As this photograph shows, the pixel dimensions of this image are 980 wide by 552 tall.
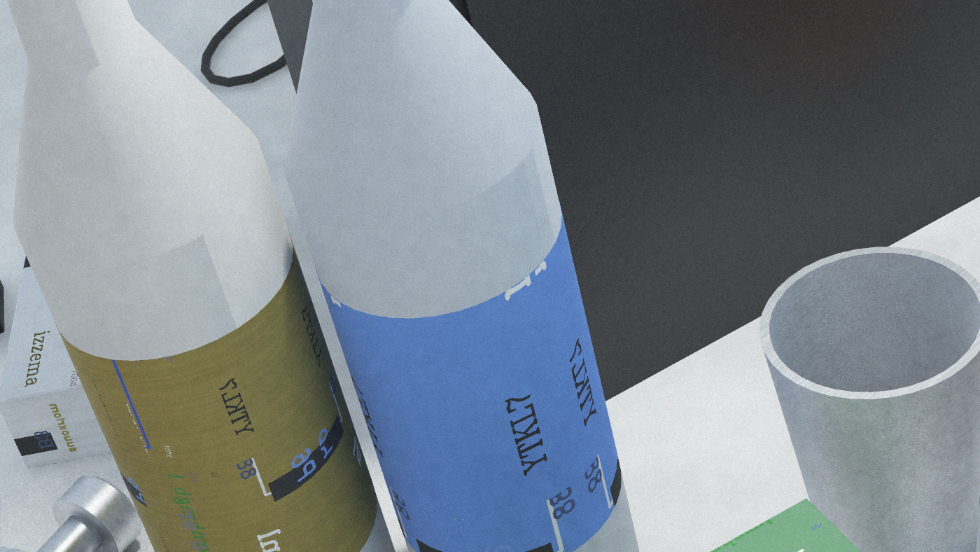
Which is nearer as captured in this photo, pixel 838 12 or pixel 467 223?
pixel 467 223

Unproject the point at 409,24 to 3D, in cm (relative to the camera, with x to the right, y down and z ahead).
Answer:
(-2.2, -6.8, 57.7)

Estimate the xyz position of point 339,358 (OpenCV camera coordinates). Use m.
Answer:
(-0.060, 0.033, 0.843)

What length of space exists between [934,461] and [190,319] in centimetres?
22.6

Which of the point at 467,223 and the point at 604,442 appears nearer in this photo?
the point at 467,223

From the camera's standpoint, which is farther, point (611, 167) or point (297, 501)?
point (611, 167)

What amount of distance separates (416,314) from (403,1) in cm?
9.3

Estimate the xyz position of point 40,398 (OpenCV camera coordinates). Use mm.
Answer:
(-170, 47, 807)

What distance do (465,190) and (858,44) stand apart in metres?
0.234

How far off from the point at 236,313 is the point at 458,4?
5.07 inches

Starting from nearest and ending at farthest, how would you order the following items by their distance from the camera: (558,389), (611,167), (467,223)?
(467,223) → (558,389) → (611,167)

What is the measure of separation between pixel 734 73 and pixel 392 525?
0.662ft

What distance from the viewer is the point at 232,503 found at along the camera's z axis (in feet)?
2.165

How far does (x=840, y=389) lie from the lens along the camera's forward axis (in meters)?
0.694

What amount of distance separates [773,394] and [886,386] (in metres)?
0.085

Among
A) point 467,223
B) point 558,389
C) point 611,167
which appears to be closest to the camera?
point 467,223

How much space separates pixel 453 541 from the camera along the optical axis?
67.4cm

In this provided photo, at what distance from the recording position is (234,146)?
2.021 feet

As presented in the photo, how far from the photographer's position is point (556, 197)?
2.064 feet

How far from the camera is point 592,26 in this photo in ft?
2.309

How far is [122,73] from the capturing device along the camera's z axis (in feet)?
1.933

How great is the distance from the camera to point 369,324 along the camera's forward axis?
2.038ft

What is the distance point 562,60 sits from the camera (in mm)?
705
